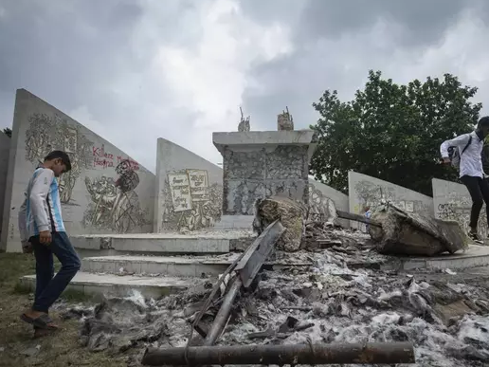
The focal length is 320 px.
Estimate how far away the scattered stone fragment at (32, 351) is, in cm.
245.1
